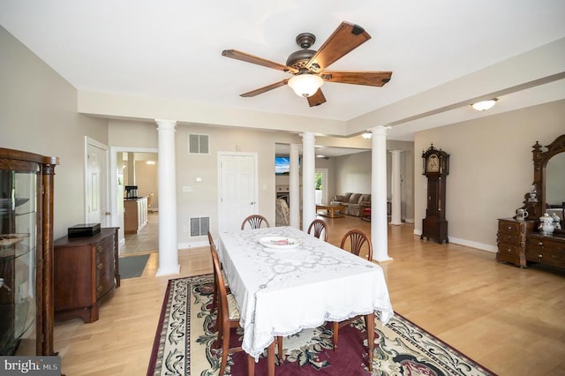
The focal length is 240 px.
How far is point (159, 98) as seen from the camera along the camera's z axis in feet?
11.2

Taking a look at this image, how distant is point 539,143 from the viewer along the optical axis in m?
3.96

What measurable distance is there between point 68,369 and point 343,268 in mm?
2104

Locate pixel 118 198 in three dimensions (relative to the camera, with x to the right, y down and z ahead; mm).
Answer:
(-3230, 200, 4797)

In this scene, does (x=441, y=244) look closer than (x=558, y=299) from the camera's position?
No

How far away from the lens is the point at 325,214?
10117mm

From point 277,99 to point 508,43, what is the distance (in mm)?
2418

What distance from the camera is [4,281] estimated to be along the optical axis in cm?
147

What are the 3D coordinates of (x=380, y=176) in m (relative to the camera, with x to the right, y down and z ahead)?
(1.66, -0.19, 4.15)

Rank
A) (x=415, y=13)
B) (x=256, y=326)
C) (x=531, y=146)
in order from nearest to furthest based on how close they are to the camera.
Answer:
(x=256, y=326), (x=415, y=13), (x=531, y=146)

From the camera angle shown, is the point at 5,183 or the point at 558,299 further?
the point at 558,299

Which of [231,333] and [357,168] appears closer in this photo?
[231,333]

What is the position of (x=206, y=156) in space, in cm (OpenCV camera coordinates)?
(-157, -65, 502)

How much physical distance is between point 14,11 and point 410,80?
3552 millimetres

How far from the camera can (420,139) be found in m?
5.96

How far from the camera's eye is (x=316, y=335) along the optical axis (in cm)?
209

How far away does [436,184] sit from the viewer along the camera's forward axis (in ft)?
17.5

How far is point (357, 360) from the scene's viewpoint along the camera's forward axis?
1.80 meters

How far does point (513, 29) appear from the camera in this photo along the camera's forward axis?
1900 millimetres

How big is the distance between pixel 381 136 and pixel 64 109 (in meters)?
4.38

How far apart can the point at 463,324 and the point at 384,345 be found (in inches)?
35.7

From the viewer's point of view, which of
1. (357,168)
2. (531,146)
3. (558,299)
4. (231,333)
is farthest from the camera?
(357,168)

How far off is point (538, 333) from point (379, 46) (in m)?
2.87
